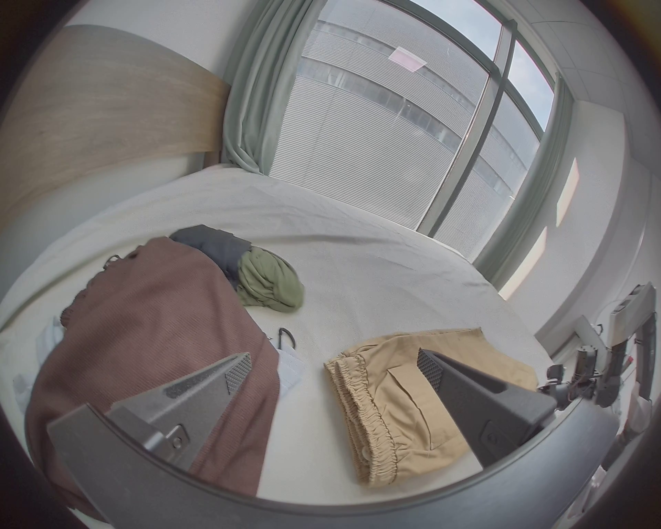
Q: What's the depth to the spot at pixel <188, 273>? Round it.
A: The spot at pixel <188, 273> sits about 18 centimetres away.
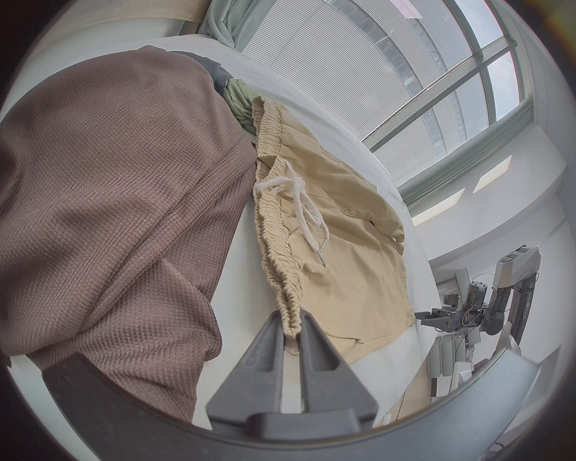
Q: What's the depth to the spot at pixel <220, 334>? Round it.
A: The spot at pixel <220, 334> sits about 9 centimetres away.
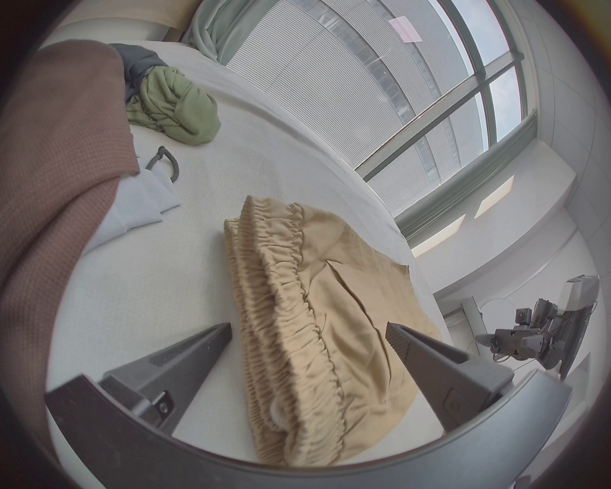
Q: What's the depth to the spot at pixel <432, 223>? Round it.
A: The spot at pixel <432, 223> sits about 171 centimetres away.
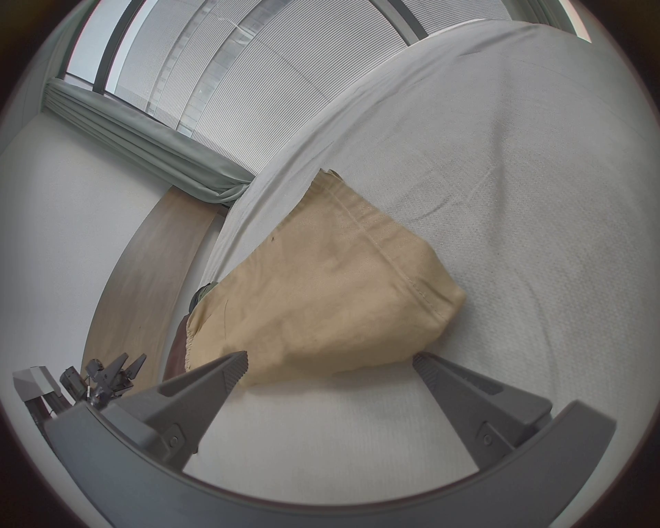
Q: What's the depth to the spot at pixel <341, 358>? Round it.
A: The spot at pixel <341, 358> sits about 9 centimetres away.
